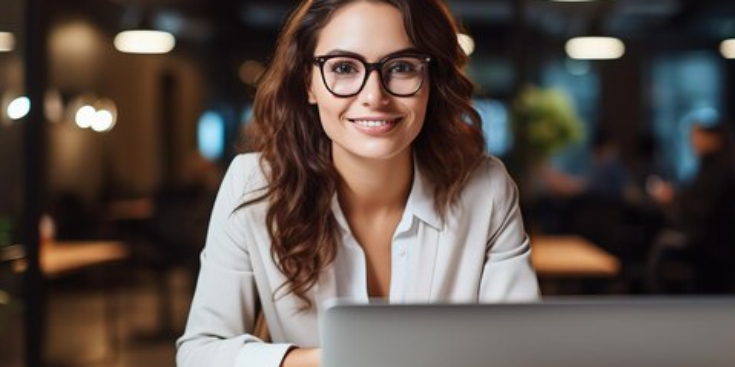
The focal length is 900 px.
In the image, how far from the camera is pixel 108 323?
19.0ft

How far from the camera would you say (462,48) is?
1.95 m

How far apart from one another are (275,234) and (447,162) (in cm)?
41

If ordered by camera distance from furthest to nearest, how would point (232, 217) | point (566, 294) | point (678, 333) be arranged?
point (566, 294) → point (232, 217) → point (678, 333)

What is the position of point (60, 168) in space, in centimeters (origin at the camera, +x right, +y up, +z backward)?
(-187, 9, -548)

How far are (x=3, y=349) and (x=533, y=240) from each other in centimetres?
307

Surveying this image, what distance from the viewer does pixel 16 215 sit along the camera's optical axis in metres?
4.13

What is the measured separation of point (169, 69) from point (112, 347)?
1.82 metres

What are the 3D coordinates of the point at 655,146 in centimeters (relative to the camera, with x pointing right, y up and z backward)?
(178, 23, -550)

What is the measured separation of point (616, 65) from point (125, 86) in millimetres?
3014

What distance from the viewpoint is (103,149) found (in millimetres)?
5537

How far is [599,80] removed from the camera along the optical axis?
550 cm

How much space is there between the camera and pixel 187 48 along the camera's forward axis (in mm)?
5613

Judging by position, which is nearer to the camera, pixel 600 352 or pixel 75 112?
pixel 600 352

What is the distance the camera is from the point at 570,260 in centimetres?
482

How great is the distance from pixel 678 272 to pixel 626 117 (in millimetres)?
1019

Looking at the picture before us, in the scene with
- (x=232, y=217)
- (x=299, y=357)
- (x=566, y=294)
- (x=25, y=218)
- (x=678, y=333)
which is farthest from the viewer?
(x=566, y=294)

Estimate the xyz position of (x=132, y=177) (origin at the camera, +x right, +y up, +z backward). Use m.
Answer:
(-1.47, 0.04, -5.61)

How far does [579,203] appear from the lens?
18.4 ft

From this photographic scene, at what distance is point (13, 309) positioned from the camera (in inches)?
161

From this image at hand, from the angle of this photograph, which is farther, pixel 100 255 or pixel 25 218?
pixel 100 255

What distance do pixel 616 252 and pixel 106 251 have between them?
3.19m

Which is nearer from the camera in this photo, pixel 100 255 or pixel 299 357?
pixel 299 357
